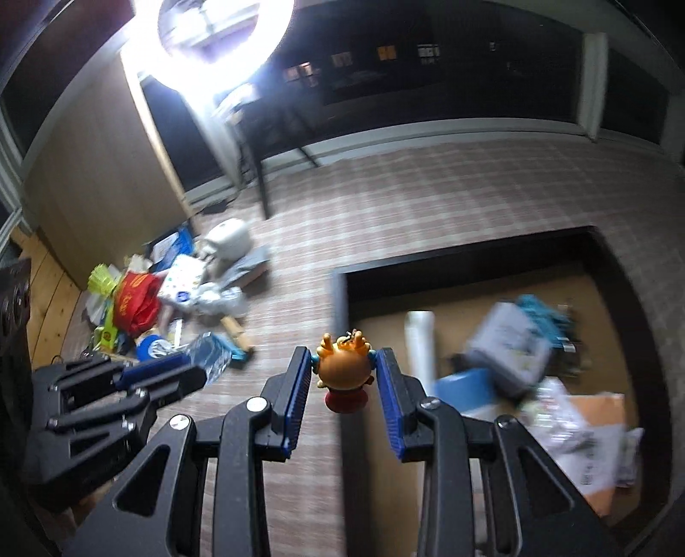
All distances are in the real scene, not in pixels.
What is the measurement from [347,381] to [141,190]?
488 millimetres

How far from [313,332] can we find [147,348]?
0.785ft

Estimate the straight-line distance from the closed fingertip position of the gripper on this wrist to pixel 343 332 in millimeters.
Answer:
79

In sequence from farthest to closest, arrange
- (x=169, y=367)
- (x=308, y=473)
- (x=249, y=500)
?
(x=308, y=473), (x=169, y=367), (x=249, y=500)

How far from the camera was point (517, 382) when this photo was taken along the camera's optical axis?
15.7 cm

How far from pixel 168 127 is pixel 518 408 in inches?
26.67

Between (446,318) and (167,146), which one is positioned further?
(167,146)

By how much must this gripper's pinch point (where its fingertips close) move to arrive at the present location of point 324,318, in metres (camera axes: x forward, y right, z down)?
(0.144, -0.020, -0.002)

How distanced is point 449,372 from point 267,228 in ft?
1.042

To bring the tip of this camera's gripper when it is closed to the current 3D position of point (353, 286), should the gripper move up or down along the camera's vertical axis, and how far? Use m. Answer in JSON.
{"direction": "up", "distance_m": 0.036}

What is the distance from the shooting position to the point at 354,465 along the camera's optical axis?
5.92 inches

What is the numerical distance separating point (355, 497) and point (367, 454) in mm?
51

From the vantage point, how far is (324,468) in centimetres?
18.8

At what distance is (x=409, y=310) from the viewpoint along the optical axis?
0.829 feet

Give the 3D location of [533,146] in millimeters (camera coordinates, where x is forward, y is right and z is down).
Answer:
(375, 385, -283)

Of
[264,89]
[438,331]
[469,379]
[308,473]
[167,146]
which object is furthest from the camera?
[167,146]

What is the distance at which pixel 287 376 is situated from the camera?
0.311 ft

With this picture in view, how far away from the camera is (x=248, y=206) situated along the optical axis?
435mm

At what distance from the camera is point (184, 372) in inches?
5.11

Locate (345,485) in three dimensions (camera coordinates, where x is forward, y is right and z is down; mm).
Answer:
(140, 2, 133)

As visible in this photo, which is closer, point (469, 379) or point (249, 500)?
point (249, 500)

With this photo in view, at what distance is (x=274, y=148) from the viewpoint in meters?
0.466

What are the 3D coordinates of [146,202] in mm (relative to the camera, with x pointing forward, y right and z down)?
(370, -365, -154)

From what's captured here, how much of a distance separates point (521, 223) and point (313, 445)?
35.1 centimetres

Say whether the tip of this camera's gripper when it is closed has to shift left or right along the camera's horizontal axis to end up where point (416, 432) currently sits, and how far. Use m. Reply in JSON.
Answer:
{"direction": "right", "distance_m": 0.022}

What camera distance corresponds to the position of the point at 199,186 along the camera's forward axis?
1.671 feet

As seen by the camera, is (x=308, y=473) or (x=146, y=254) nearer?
(x=308, y=473)
